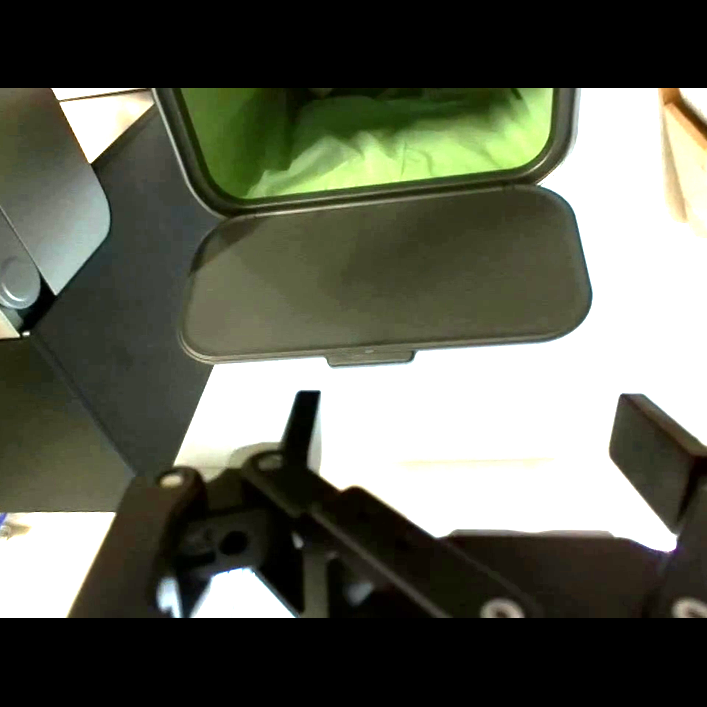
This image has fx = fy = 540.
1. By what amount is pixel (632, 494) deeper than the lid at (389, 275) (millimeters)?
497 mm.
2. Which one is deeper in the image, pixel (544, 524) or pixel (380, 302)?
Pixel (544, 524).
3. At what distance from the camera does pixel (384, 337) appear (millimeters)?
287 mm.
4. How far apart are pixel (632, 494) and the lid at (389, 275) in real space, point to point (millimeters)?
687 mm.
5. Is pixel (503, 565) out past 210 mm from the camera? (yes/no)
No.
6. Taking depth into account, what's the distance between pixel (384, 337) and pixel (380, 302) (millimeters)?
23 mm.
